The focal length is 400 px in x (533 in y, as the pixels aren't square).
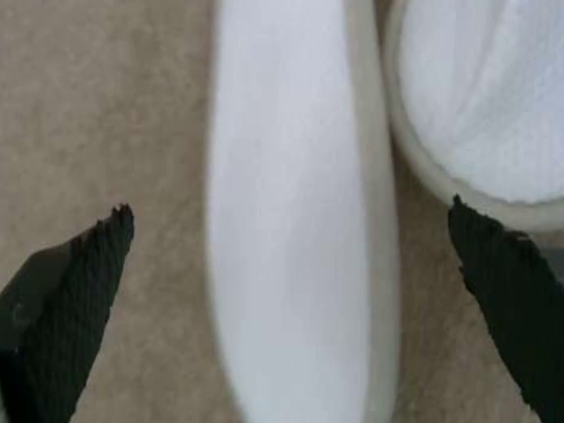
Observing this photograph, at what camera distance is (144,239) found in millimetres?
237

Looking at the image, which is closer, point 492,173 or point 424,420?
point 492,173

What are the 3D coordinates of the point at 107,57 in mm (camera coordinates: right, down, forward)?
(-113, -75, 251)

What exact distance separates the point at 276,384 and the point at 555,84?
0.135 metres

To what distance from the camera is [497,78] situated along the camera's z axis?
14.6cm

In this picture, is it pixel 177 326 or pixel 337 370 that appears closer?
pixel 337 370

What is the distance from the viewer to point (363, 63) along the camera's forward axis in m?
0.157

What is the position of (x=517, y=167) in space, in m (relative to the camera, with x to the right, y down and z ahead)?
(0.085, -0.012, 0.147)

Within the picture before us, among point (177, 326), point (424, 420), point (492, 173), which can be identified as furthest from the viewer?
point (177, 326)

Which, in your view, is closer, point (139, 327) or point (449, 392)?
point (449, 392)

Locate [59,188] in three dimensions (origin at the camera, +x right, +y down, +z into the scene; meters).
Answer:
(-0.151, -0.012, 0.261)

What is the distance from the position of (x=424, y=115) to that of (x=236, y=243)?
3.61 inches

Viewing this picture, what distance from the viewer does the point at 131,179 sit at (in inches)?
9.52

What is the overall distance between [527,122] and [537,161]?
0.037 ft

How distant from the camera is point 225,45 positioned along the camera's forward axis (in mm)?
199

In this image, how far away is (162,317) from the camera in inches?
9.11

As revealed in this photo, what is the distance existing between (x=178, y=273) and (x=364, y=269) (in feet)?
0.397

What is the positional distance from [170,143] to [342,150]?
12.0 cm

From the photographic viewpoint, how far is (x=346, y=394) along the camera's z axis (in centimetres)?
15.2

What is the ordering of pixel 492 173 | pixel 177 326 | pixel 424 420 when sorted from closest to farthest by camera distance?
pixel 492 173 → pixel 424 420 → pixel 177 326

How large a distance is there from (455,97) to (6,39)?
1.001 feet

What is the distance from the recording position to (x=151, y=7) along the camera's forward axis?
0.240 meters

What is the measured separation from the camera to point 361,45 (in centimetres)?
15.8
